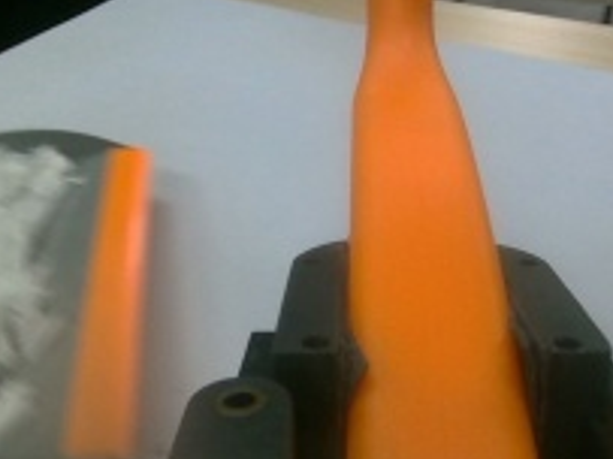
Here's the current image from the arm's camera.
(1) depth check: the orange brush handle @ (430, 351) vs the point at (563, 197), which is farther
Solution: point at (563, 197)
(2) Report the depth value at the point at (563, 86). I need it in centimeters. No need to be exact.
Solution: 34
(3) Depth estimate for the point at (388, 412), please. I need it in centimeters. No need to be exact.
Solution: 8
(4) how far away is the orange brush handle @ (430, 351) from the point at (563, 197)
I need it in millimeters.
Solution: 214
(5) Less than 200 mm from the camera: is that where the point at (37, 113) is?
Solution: no
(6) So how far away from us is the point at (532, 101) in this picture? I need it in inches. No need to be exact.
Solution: 13
